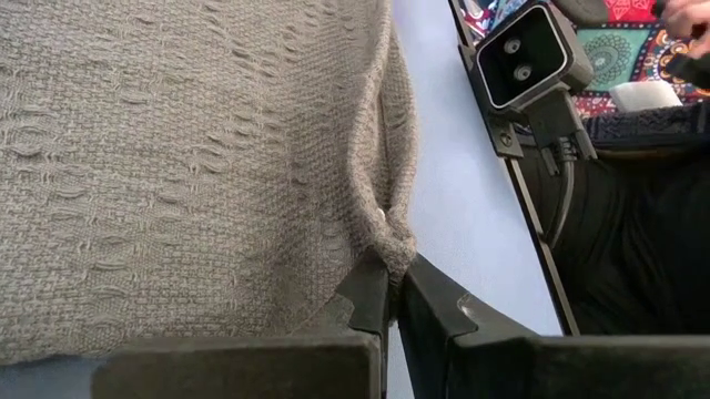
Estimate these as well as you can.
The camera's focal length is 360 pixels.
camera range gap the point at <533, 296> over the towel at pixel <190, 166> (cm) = 5.8
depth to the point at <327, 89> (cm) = 15.2
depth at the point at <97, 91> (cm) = 11.4
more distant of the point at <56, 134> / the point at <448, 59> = point at <448, 59>
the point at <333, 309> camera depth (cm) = 6.8
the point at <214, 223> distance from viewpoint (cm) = 11.9
